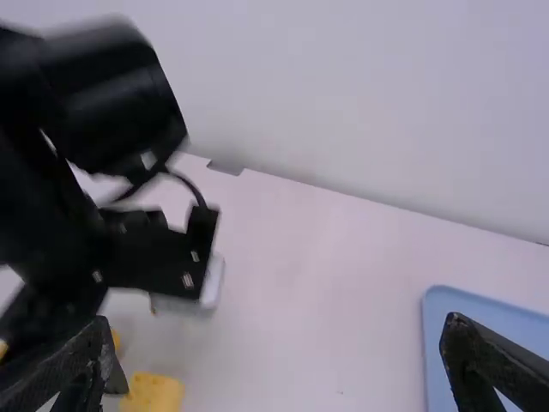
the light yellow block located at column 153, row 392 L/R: left
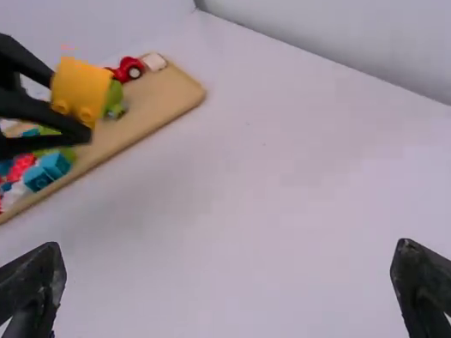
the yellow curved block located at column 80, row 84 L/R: left
